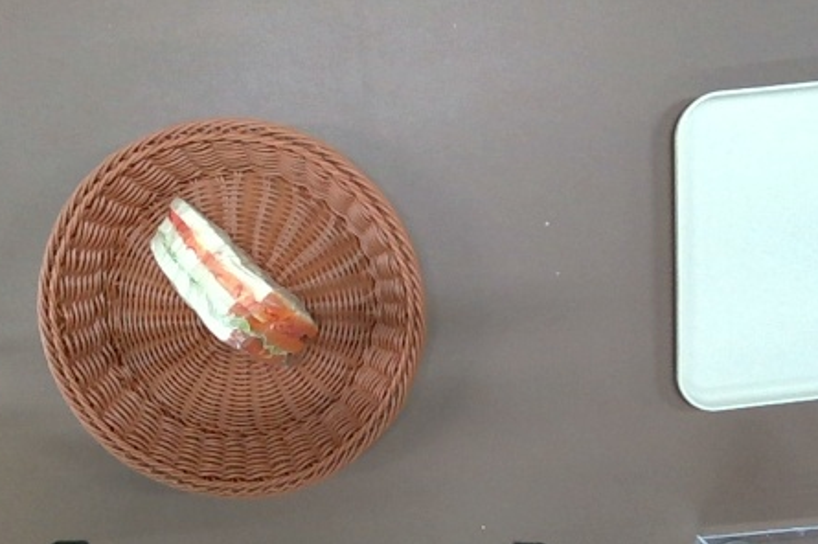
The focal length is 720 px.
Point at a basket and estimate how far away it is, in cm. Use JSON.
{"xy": [118, 392], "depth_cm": 58.1}
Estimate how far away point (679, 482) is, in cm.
63.5
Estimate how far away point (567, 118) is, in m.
0.568
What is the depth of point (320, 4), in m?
0.547
